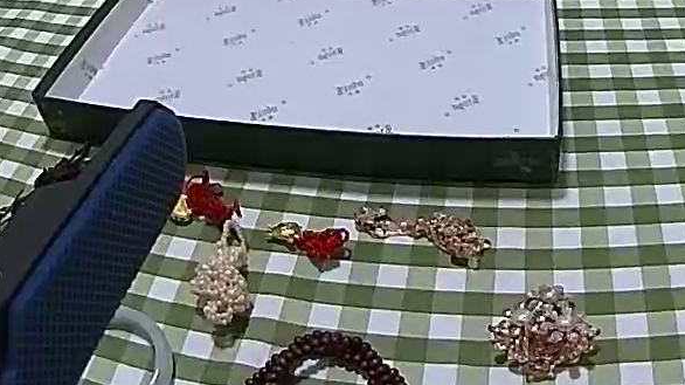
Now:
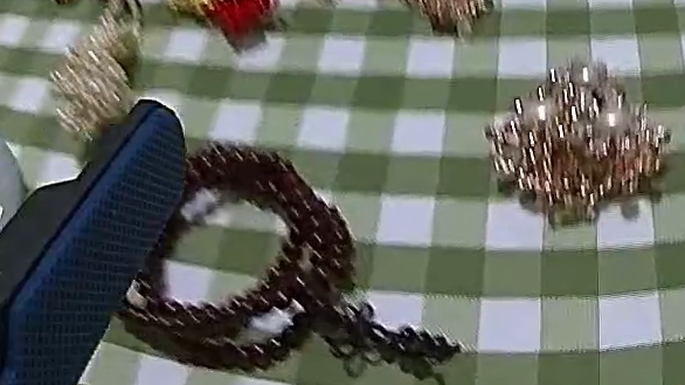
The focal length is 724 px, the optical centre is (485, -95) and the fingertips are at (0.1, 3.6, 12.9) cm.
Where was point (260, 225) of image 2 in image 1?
[348, 379]
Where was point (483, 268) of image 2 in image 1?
out of view
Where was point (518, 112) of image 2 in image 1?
[508, 316]
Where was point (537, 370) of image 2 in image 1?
out of view
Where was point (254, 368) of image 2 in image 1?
out of view
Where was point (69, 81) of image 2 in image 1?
[206, 286]
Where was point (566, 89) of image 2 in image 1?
[537, 302]
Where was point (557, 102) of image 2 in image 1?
[531, 310]
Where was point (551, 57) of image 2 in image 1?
[527, 282]
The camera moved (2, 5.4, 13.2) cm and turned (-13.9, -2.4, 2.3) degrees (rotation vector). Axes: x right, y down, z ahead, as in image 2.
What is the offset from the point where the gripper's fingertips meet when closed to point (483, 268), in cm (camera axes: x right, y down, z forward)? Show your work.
Same point in image 1: out of view, so can't triangulate
Estimated depth ≈ 16.7 cm
Right of the camera ≈ -0.1 cm
Down from the camera ≈ 9.2 cm
Offset = (right, down, depth) - fingertips = (-0.1, 9.2, 16.7) - (0.1, 3.6, 12.9) = (-0.2, 5.6, 3.8) cm
Would closing now pinch that exact spot? no
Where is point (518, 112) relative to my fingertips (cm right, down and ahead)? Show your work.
Same point in image 1: (508, 316)
Lens distortion: too large to triangulate
Estimated depth ≈ 19.5 cm
Right of the camera = (x - centre x) × depth / focal length = (518 - 485) × 19.5 / 724 = 0.9 cm
Down from the camera = (y - centre y) × depth / focal length = (112 - (-95)) × 19.5 / 724 = 5.6 cm
Offset = (right, down, depth) - fingertips = (0.9, 5.6, 19.5) - (0.1, 3.6, 12.9) = (0.8, 2.0, 6.6) cm
Would closing now pinch that exact spot? no
